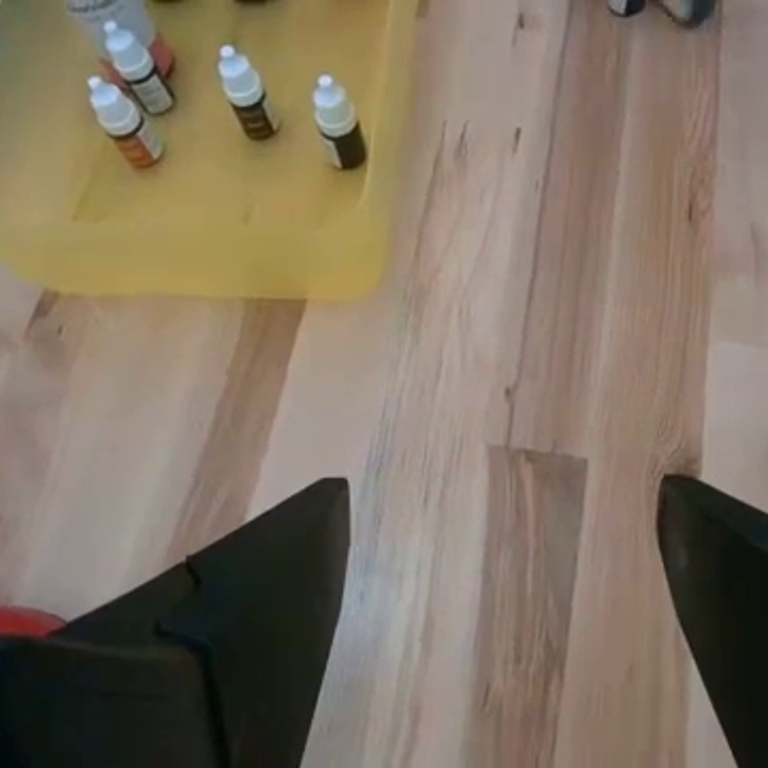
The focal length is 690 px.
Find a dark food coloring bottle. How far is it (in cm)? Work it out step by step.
Pixel: (244, 92)
Opposite edges: (225, 45), (265, 137)
Span in pixels = sqrt((265 - 225)^2 + (137 - 45)^2) = 100 px
Real span ≈ 4.4 cm
Depth = focal length * real span / span in pixels = 690 * 4.4 / 100 = 30.4 cm
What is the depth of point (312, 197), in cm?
33.2
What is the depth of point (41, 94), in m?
0.340
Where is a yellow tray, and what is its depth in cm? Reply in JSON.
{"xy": [267, 205], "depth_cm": 33.2}
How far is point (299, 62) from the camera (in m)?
0.365
